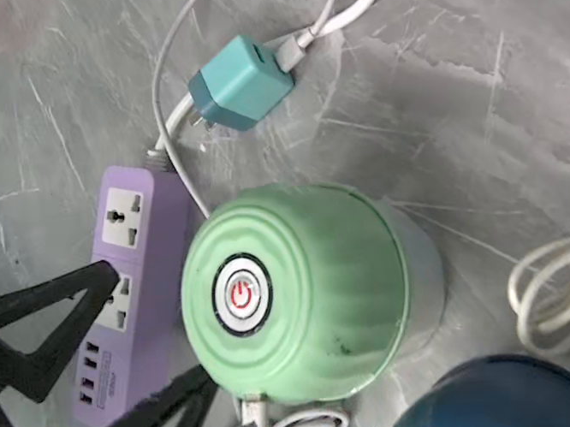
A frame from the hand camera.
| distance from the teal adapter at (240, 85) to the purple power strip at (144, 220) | 11 centimeters. |
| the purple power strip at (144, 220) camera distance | 36 centimeters. |
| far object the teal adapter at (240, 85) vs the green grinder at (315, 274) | The teal adapter. |
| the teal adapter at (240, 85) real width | 5 centimeters. |
